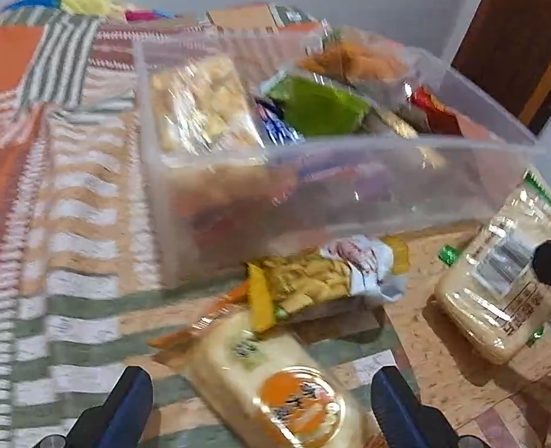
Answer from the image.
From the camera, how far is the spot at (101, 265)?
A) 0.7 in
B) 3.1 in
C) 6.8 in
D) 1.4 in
C) 6.8 in
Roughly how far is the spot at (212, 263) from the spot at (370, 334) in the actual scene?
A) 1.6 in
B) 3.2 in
B) 3.2 in
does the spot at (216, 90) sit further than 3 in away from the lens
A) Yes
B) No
A) Yes
